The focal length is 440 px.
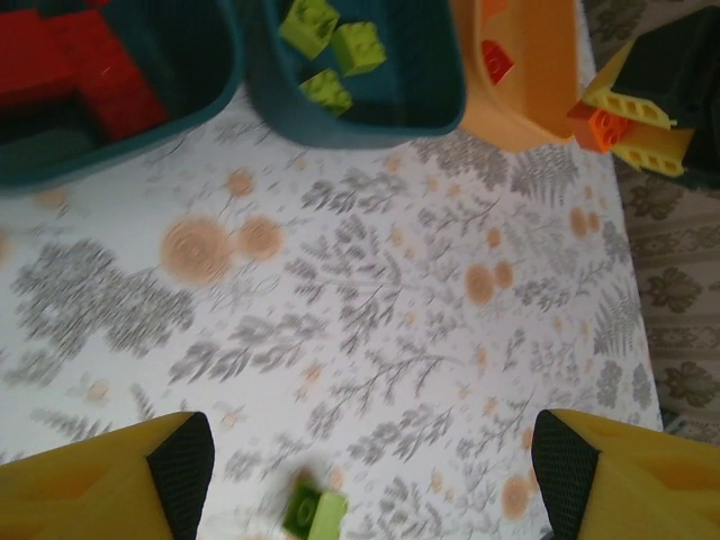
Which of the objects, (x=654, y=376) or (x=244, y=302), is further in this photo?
(x=654, y=376)

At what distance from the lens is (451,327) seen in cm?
38.7

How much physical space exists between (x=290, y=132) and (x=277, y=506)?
9.45 inches

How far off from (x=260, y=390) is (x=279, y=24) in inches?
10.09

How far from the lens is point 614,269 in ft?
1.929

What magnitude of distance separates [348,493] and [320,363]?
93 millimetres

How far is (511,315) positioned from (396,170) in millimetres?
190

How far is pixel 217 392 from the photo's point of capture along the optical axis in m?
0.262

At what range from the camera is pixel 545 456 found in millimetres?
88

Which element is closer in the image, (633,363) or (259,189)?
(259,189)

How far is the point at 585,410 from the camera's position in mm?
500

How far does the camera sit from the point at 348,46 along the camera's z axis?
1.087ft

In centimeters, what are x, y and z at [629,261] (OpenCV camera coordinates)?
(37.8, -1.3, 61.9)

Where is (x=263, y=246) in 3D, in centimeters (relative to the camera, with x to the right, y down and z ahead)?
(-6.6, -1.6, 29.1)

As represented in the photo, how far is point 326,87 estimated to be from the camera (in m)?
0.310

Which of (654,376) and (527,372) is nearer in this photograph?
(527,372)

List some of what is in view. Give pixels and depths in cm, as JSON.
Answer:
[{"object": "blurred green brick", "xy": [315, 512], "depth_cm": 26.2}]

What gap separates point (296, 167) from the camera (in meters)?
0.314
